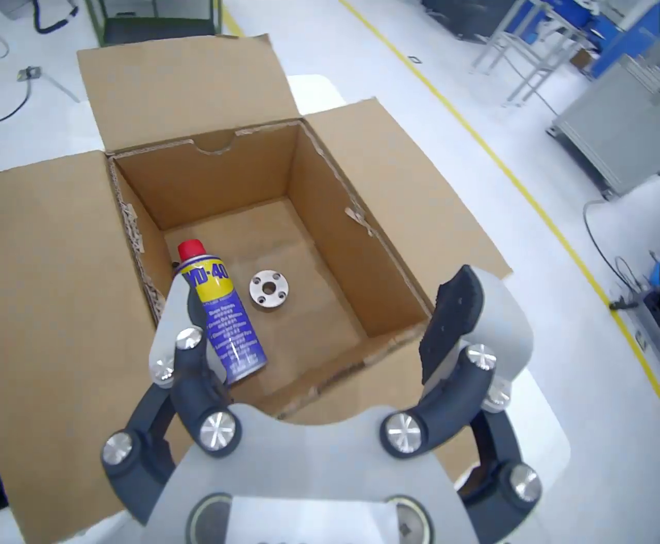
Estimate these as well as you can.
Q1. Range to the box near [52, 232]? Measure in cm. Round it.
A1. 19

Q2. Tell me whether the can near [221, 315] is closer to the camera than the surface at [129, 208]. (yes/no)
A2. no

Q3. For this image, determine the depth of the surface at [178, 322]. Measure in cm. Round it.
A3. 9

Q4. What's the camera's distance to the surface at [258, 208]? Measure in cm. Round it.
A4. 43

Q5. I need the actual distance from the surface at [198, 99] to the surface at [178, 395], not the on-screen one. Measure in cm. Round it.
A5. 32

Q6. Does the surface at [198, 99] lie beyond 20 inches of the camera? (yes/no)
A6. no

